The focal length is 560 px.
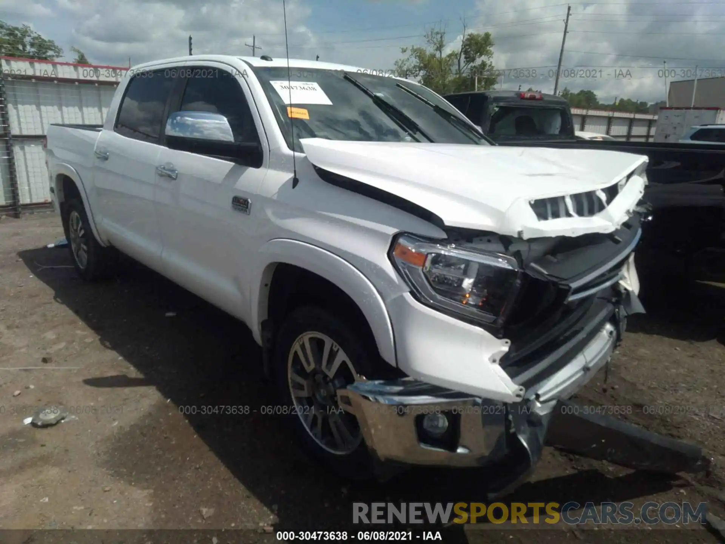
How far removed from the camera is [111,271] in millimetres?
5457

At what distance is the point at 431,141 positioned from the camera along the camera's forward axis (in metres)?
3.35

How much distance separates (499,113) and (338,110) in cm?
457

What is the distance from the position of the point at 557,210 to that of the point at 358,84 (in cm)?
180

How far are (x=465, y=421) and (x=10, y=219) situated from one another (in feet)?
32.1

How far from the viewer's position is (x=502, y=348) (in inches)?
78.2

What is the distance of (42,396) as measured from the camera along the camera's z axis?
353 centimetres

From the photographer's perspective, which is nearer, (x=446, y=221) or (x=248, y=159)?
(x=446, y=221)

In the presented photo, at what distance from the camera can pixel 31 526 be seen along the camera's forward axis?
2473 millimetres

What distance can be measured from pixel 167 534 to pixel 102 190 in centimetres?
308

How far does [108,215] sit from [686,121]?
27300mm

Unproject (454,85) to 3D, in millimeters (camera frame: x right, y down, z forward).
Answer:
(4104, -8369, 25250)

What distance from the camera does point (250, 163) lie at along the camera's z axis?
2906 millimetres

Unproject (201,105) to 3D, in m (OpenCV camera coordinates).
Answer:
(-1.02, -1.06, 3.57)

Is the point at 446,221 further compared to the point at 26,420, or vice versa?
the point at 26,420

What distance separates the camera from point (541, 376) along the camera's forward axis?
2.19m

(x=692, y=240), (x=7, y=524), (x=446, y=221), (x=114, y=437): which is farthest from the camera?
(x=692, y=240)

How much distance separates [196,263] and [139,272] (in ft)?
9.34

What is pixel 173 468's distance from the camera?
9.34 feet

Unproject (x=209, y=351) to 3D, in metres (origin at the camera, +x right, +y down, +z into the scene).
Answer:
(-1.12, 0.58, 4.12)

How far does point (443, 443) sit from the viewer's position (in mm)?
2102

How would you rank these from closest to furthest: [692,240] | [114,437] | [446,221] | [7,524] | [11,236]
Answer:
1. [446,221]
2. [7,524]
3. [114,437]
4. [692,240]
5. [11,236]

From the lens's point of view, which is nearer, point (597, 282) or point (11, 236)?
point (597, 282)
